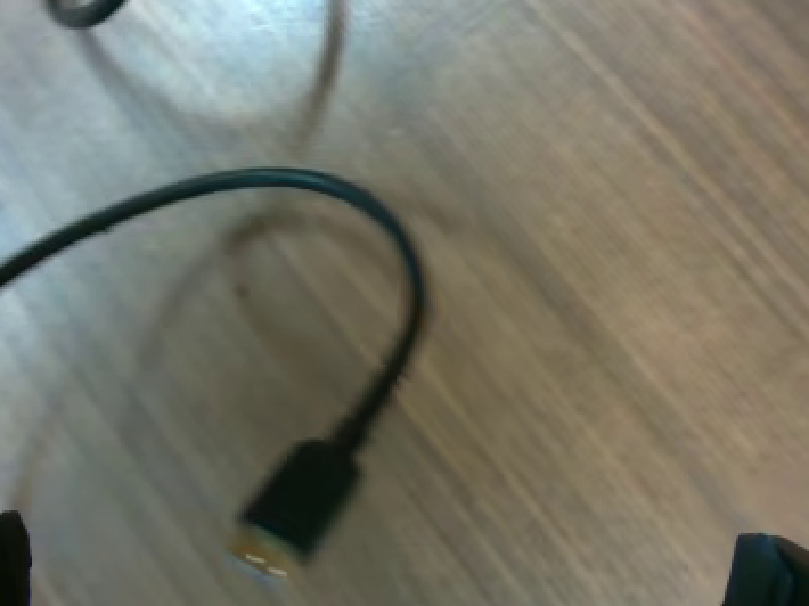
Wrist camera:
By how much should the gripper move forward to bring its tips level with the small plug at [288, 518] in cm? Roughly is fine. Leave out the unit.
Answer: 10
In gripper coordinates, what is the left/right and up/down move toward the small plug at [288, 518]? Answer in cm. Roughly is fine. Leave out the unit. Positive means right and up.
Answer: -3, -8
